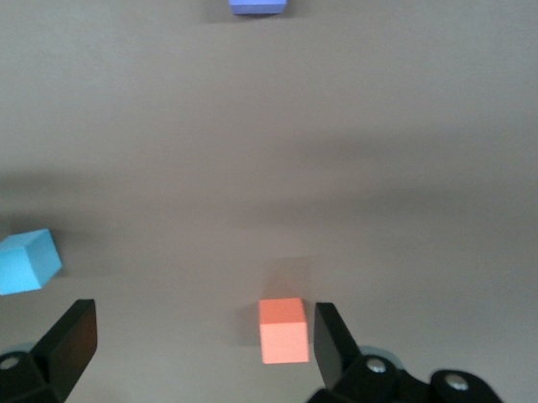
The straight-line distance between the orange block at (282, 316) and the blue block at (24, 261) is 349 mm.
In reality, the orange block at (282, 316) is 61 mm wide.
